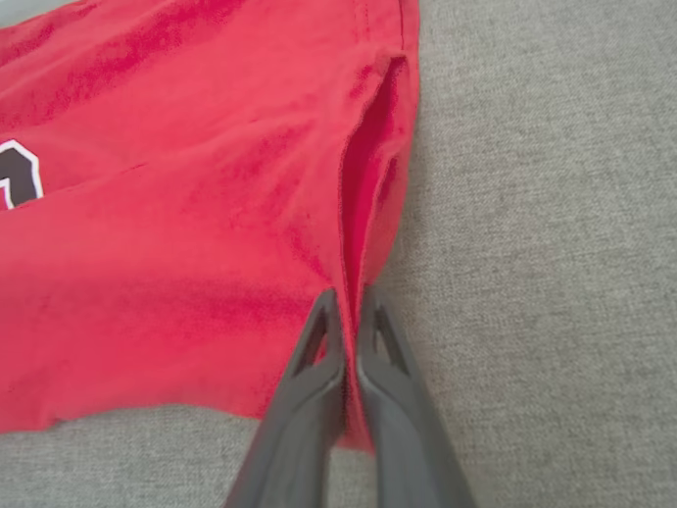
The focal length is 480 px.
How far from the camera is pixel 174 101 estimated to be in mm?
205

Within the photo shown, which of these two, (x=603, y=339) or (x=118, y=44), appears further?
(x=118, y=44)

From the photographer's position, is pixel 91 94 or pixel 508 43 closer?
pixel 508 43

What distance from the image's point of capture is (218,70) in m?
0.208

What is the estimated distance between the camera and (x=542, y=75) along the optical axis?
6.12 inches

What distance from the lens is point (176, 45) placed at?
226 millimetres

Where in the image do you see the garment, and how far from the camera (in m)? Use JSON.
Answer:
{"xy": [132, 232], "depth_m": 0.158}

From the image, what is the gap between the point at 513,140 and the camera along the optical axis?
0.146 m

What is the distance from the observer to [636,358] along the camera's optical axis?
0.350ft

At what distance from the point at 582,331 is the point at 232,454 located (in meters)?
0.096

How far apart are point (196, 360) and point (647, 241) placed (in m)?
0.127

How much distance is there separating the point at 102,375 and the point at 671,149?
17.9cm

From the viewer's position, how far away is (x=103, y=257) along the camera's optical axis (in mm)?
154

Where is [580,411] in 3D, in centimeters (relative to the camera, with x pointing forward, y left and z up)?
(10.6, -5.6, -3.6)

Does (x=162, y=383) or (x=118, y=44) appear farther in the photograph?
(x=118, y=44)

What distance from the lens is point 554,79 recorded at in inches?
6.03

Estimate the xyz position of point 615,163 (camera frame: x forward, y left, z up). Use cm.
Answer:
(13.2, -7.8, 2.6)

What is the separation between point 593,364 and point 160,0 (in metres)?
0.246
